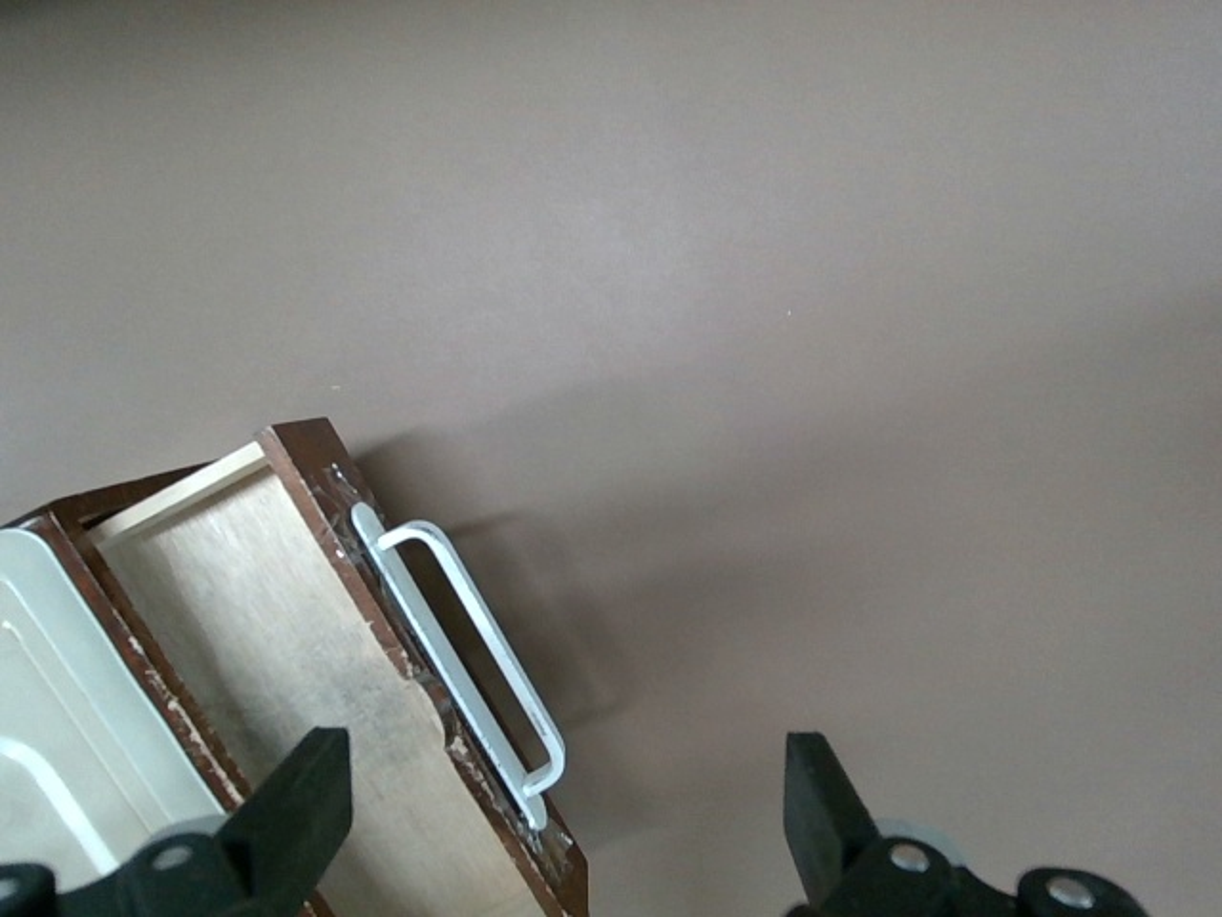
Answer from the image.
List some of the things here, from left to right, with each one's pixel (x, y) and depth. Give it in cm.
- white plastic tray: [90, 768]; 36.3 cm
- brown wooden drawer: [239, 591]; 40.7 cm

